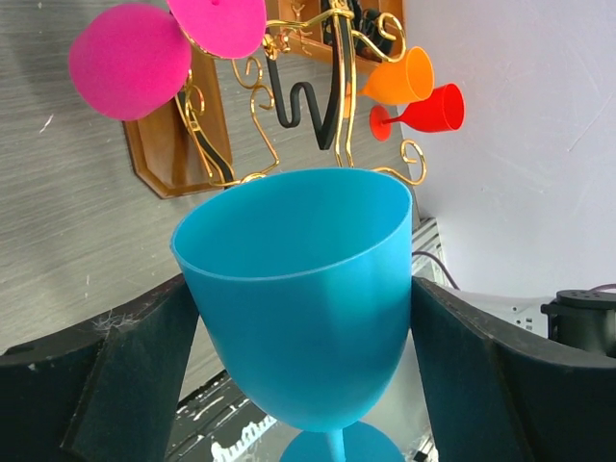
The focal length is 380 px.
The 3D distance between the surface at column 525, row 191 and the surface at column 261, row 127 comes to 57.0 cm.
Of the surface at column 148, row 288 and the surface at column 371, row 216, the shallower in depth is the surface at column 371, row 216.
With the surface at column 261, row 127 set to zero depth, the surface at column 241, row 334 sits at -46.7 cm.
